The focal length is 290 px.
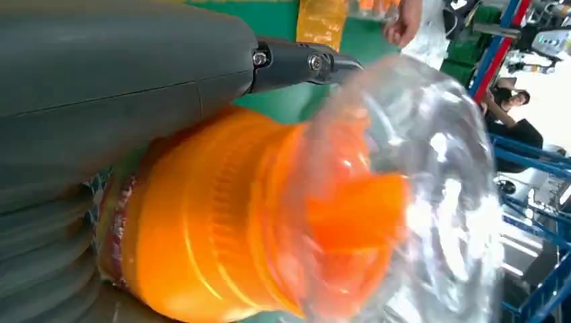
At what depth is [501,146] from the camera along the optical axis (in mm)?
2235

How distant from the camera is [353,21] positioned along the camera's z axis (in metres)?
0.515

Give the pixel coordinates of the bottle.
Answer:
(222,222)

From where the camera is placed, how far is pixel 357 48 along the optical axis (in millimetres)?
559

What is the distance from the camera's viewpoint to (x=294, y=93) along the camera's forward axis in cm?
45.8

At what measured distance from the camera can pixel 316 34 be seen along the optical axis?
42.7 centimetres

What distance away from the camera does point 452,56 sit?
6.645 ft

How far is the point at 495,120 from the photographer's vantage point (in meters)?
2.375

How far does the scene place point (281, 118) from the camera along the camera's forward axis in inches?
17.81
